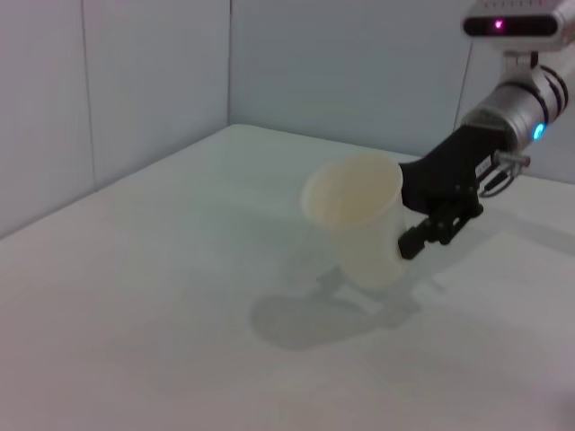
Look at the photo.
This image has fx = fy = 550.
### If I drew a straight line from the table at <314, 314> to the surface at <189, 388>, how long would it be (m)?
It comes to 0.134 m.

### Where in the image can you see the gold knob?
I don't see any gold knob in this image.

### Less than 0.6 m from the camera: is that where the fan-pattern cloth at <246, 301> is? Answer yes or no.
The camera can't see the fan-pattern cloth from here.

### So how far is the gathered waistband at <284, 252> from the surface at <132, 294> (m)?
I can't see the gathered waistband here.

